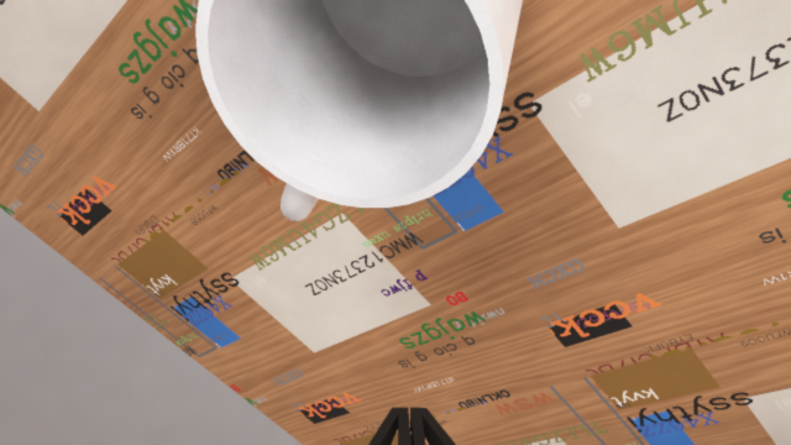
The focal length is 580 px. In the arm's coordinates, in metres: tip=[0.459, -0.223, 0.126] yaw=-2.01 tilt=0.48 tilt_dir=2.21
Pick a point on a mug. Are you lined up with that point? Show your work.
Mug: at (359, 92)
Where the gripper would land: (462, 195)
Error right in the picture ≈ -0.040 m
Error up in the picture ≈ 0.056 m
Picture right, in the arm's axes = (cos(yaw), sin(yaw)) = (cos(-2.01), sin(-2.01)) = (-0.425, -0.905)
Picture up, in the arm's axes = (-sin(yaw), cos(yaw)) = (0.905, -0.425)
Move = error right * picture right + error up * picture up = -0.040 * (-0.425, -0.905) + 0.056 * (0.905, -0.425) = (0.068, 0.012) m
Goal = tip + move = (0.459, -0.223) + (0.068, 0.012) = (0.527, -0.211) m
Length of the move = sqrt(0.068^2 + 0.012^2) = 0.069 m
Lined up (within 0.02 m)? 0.069 >= 0.02, so no
